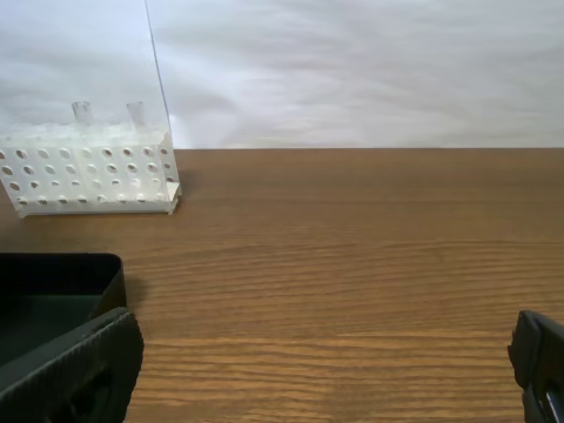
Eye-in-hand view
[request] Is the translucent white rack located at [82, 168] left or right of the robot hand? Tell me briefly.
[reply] Left for the translucent white rack.
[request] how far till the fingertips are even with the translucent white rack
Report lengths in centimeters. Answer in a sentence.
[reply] I'd say 29.6 centimeters.
